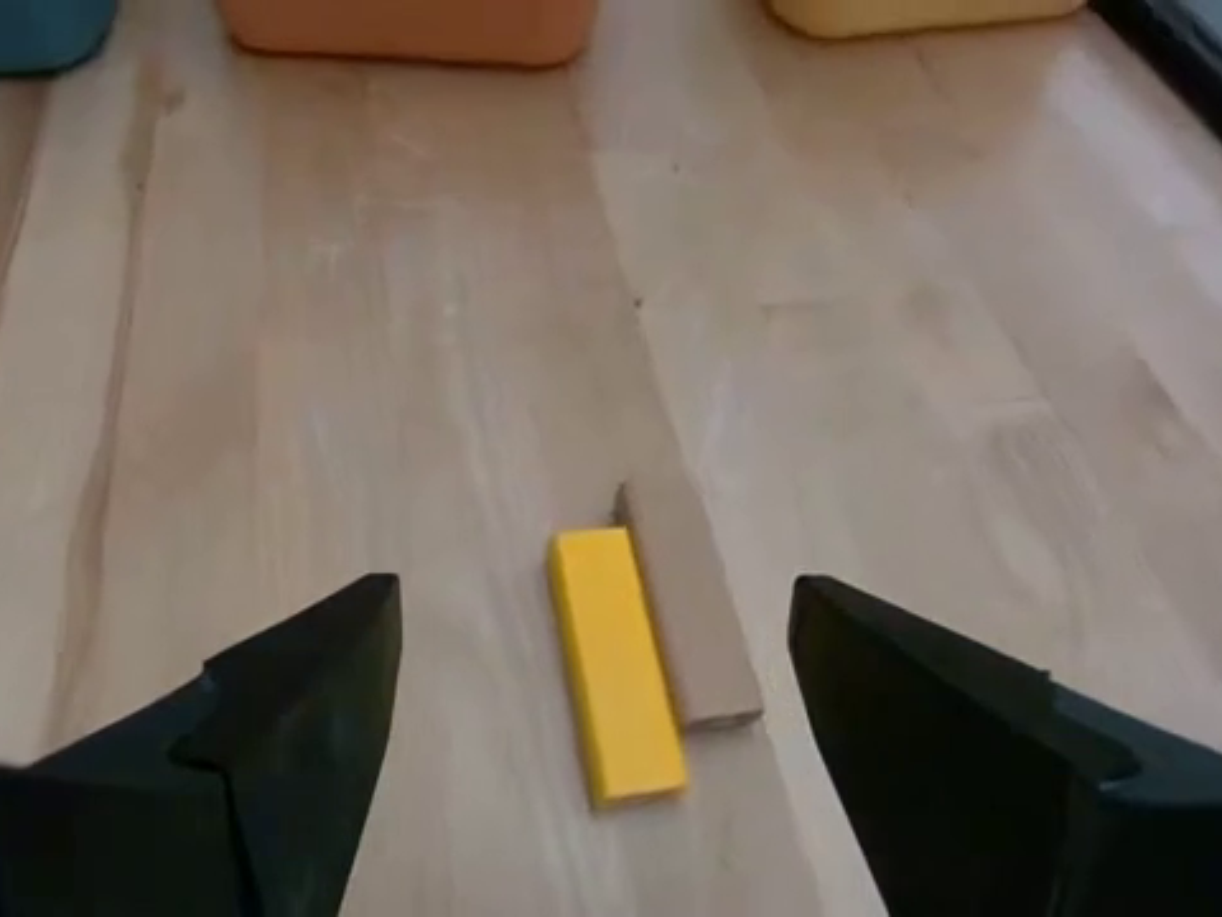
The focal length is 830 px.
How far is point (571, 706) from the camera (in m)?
0.232
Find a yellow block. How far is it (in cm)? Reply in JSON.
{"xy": [614, 671], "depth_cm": 22.3}
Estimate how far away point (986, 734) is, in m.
0.068
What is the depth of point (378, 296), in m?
0.311
